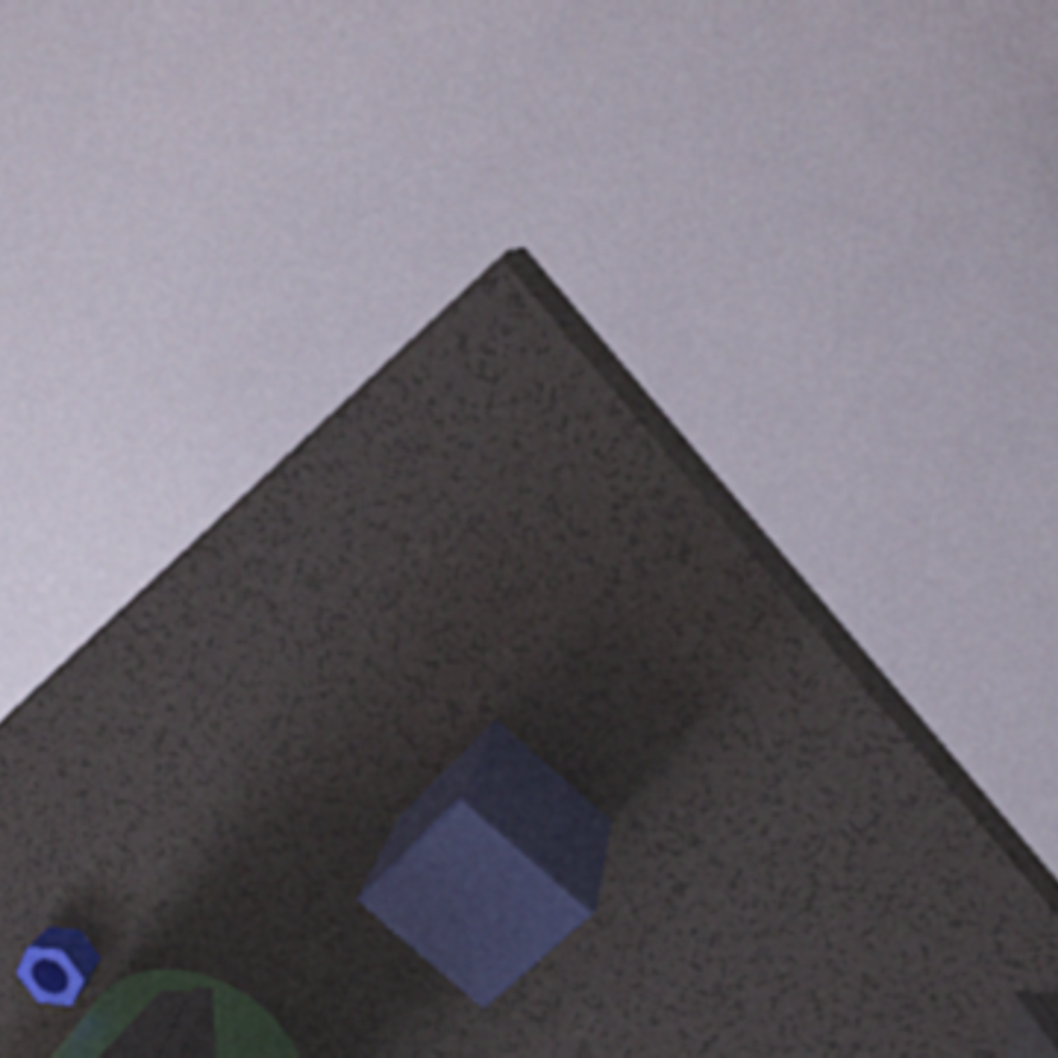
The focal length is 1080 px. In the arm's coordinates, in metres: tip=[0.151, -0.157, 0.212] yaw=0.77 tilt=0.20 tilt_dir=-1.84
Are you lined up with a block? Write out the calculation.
Block: at (492, 865)
Going straight down, the gripper lands at: (662, 610)
Offset right in the image ≈ -0.035 m
Offset up in the image ≈ -0.049 m
Image right, in the arm's axes = (cos(yaw), sin(yaw)) = (cos(0.77), sin(0.77)) = (0.718, 0.696)
Image up, in the arm's axes = (-sin(yaw), cos(yaw)) = (-0.696, 0.718)
Move = offset right × image right + offset up × image up = -0.035 × (0.718, 0.696) + (-0.049) × (-0.696, 0.718) = (0.009, -0.060) m
Target = tip + move = (0.151, -0.157) + (0.009, -0.060) = (0.160, -0.217) m
Distance to move = √(0.009² + (-0.060)²) = 0.061 m
Lined up (within 0.02 m)? 0.061 ≥ 0.02, so no
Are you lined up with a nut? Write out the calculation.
Nut: at (45, 965)
Going straight down, the gripper lands at: (662, 610)
Offset right in the image ≈ -0.184 m
Offset up in the image ≈ -0.125 m
Image right, in the arm's axes = (cos(yaw), sin(yaw)) = (cos(0.77), sin(0.77)) = (0.718, 0.696)
Image up, in the arm's axes = (-sin(yaw), cos(yaw)) = (-0.696, 0.718)
Move = offset right × image right + offset up × image up = -0.184 × (0.718, 0.696) + (-0.125) × (-0.696, 0.718) = (-0.045, -0.218) m
Target = tip + move = (0.151, -0.157) + (-0.045, -0.218) = (0.106, -0.375) m
Distance to move = √((-0.045)² + (-0.218)²) = 0.223 m
Lined up (within 0.02 m)? 0.223 ≥ 0.02, so no
